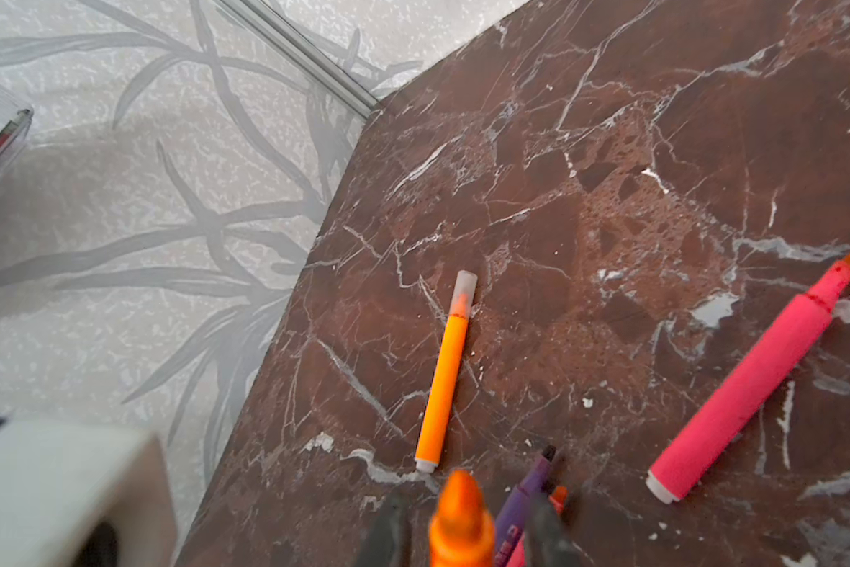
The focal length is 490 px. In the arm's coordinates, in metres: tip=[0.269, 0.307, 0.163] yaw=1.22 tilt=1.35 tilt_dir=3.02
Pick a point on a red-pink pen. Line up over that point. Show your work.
Red-pink pen: pixel (752, 378)
Spot straight below the gripper: (482, 525)
Error right in the picture ≈ 0.031 m
Error up in the picture ≈ 0.070 m
Picture right, in the arm's axes = (cos(yaw), sin(yaw)) = (cos(1.22), sin(1.22)) = (0.344, 0.939)
Picture up, in the arm's axes = (-sin(yaw), cos(yaw)) = (-0.939, 0.344)
Move = error right × picture right + error up × picture up = 0.031 × (0.344, 0.939) + 0.070 × (-0.939, 0.344) = (-0.055, 0.053) m
New position = tip + move = (0.269, 0.307) + (-0.055, 0.053) = (0.214, 0.360) m
Distance to move = √((-0.055)² + 0.053²) = 0.076 m
Already lined up (within 0.02 m)? 0.076 ≥ 0.02, so no
